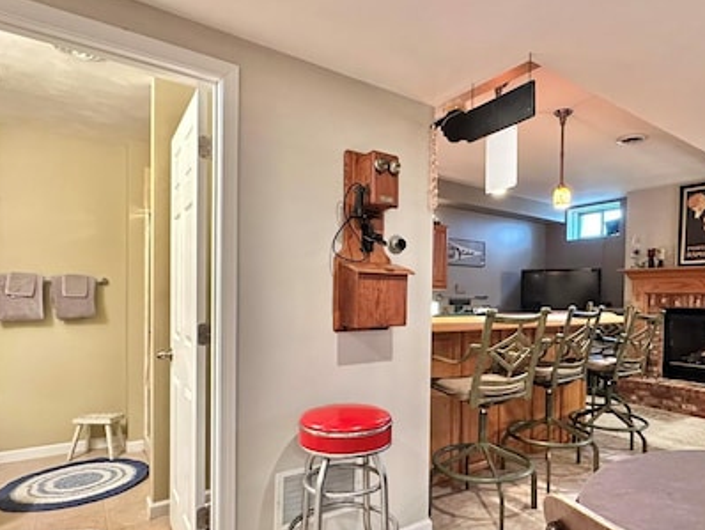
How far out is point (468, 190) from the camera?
6.03m

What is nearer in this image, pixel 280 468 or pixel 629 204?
pixel 280 468

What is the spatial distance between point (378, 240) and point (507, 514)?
172 centimetres

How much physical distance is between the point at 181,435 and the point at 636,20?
247cm

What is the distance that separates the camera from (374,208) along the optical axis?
2095 mm

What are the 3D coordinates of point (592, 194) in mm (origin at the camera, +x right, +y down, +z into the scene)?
(3222, -935, 5926)

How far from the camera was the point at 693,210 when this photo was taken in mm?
4908

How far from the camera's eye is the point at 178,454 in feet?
7.40

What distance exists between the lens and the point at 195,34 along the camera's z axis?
1884 mm

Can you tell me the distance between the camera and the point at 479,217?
6969mm

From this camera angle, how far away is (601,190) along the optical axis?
225 inches

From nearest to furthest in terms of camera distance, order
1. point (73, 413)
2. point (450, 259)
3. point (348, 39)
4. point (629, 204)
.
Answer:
point (348, 39), point (73, 413), point (629, 204), point (450, 259)

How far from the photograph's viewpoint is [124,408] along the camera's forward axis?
12.8 feet

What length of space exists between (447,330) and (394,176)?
1162 mm

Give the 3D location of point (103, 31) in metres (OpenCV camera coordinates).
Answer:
(-0.79, -0.75, 1.74)

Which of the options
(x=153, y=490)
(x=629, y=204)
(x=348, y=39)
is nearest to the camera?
(x=348, y=39)

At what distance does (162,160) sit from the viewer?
275 cm

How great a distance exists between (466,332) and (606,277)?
4.52 metres

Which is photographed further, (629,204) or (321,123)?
(629,204)

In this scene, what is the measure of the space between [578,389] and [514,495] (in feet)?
4.56

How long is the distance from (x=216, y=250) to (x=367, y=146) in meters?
0.84

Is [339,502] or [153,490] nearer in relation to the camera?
[339,502]

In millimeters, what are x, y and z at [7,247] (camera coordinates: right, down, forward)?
(-2375, -96, 3719)
